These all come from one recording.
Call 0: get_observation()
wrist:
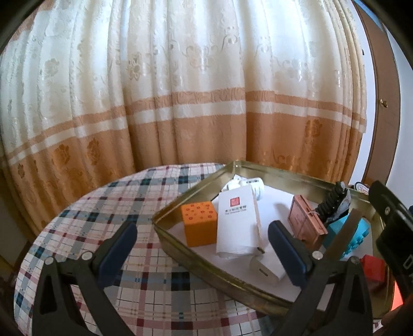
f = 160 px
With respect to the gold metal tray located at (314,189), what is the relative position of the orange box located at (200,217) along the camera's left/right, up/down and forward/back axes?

0.185 m left, 0.024 m down, 0.039 m back

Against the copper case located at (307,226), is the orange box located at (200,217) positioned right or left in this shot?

Left

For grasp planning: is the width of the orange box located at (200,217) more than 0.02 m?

Yes

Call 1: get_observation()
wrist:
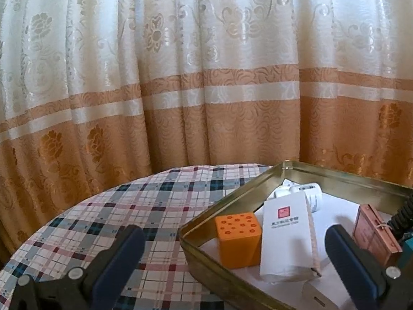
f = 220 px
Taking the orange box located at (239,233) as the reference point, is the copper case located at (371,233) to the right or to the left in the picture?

Right

